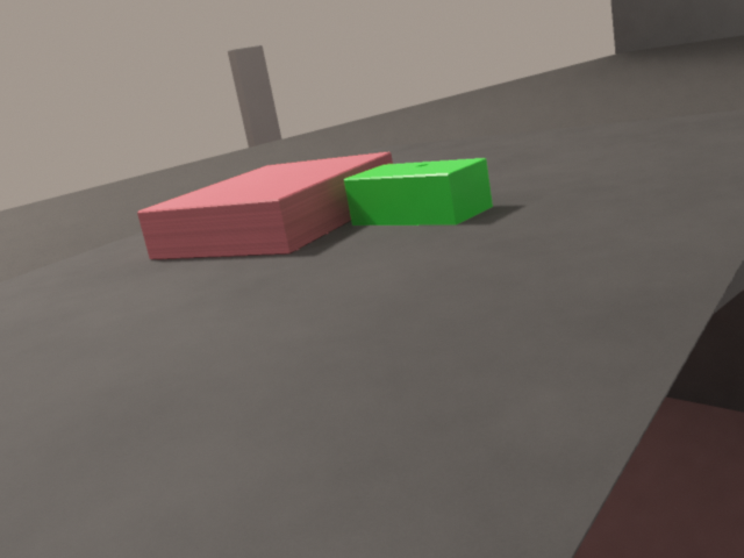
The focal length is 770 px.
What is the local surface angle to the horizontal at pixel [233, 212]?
90°.
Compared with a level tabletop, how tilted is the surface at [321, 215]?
90°.
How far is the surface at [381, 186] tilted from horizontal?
90°.
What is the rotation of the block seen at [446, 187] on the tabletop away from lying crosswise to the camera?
39°.
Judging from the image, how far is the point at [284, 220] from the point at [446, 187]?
8cm.
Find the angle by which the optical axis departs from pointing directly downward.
74°.
